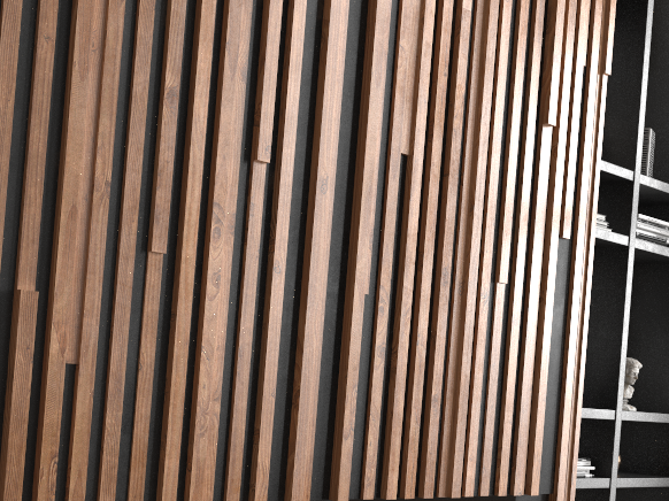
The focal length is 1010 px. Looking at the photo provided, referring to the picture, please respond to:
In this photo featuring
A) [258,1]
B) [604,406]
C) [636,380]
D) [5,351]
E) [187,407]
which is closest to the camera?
[5,351]

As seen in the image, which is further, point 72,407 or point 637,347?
point 637,347

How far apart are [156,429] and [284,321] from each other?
0.50 m

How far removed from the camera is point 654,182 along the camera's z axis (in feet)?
14.5

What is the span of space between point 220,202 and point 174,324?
1.16ft

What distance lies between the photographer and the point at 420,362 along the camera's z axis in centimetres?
321

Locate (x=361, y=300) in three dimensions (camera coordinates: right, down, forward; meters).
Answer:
(0.08, 0.15, 3.04)

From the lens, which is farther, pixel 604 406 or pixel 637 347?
pixel 637 347

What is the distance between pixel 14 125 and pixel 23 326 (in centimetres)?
47

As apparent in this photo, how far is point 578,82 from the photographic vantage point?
381 centimetres

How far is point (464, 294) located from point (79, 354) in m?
1.39

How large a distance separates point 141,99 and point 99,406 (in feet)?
2.56

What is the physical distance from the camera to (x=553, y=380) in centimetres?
369

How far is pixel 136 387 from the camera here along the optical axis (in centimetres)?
258

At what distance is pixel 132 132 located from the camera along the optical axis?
261 centimetres

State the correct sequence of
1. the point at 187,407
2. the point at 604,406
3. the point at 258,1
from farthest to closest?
the point at 604,406, the point at 258,1, the point at 187,407

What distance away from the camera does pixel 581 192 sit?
149 inches

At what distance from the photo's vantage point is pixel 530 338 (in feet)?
11.7

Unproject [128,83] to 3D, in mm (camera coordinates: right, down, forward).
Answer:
(-517, -414, 2625)

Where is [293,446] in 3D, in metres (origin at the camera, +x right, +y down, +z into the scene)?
(-0.12, 0.57, 2.87)

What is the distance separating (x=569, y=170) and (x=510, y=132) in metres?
0.35

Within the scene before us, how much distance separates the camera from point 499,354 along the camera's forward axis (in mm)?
3483
